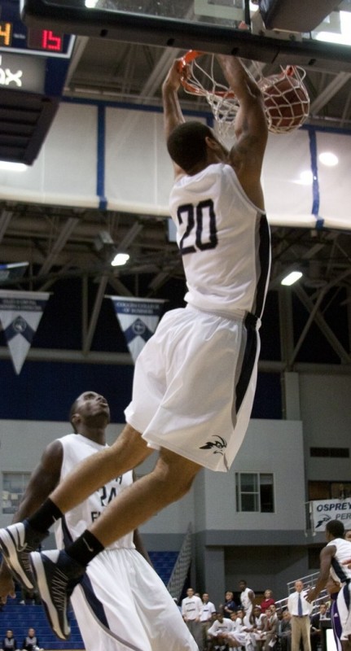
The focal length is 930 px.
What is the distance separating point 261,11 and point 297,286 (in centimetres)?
2378

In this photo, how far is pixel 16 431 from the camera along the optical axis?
25234 mm

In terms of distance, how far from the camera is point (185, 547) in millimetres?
25922

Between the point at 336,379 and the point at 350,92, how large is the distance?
11856 mm

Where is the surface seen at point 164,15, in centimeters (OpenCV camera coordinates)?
(-5, -140, 419)

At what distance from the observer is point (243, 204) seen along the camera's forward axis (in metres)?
3.91

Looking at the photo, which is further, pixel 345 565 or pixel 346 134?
pixel 346 134

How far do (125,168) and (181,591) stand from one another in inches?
584

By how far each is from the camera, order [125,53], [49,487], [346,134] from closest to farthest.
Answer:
[49,487]
[346,134]
[125,53]

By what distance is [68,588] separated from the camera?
3.44m

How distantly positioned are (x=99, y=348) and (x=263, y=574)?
8.09 metres

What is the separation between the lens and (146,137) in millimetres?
14516

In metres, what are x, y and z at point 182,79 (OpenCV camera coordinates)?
(0.04, -1.30, 4.89)

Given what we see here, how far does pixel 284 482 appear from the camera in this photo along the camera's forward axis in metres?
26.6

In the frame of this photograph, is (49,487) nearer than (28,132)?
Yes

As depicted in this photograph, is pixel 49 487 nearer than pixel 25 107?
Yes

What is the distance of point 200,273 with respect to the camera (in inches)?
156

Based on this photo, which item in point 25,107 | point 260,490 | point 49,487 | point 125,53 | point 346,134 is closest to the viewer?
point 49,487

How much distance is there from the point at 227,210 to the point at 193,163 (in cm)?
32

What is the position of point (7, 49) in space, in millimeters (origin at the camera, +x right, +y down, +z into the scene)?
(-1372, -2261, 7590)

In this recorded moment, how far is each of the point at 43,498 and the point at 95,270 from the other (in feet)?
59.1

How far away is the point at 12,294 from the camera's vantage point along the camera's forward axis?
18375mm

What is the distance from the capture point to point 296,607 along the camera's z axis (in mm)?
17266
